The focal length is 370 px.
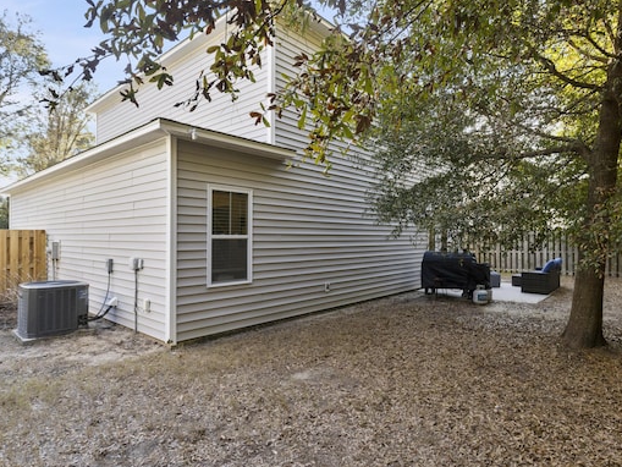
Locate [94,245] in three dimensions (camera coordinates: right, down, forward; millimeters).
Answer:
(-3974, 216, 6870)

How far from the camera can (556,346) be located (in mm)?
4817

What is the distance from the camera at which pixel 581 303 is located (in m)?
4.66

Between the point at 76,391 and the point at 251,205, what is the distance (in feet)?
11.1

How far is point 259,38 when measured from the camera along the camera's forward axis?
7.03 feet

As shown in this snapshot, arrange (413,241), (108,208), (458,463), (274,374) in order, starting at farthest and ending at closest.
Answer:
(413,241), (108,208), (274,374), (458,463)

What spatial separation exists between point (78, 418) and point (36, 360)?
79.2 inches

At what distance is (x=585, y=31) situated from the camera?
12.7ft

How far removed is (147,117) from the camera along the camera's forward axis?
947cm

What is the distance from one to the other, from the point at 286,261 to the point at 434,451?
14.3 feet

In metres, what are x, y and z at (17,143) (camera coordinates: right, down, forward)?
(-13.63, -4.18, 17.51)

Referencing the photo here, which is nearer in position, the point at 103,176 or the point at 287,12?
the point at 287,12

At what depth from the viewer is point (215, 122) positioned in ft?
24.3

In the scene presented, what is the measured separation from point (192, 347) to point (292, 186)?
319cm

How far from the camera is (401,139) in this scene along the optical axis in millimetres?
5288

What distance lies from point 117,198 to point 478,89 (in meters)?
5.65

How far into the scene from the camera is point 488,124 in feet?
15.4

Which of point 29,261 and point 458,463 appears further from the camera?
point 29,261

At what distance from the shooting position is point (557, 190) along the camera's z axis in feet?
15.4

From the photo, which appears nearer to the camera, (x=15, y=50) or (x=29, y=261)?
(x=29, y=261)

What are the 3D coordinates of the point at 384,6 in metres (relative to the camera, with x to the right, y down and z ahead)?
(0.53, -1.62, 2.62)

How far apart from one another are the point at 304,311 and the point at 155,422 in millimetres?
4055

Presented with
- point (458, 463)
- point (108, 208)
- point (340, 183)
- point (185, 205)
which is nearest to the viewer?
point (458, 463)
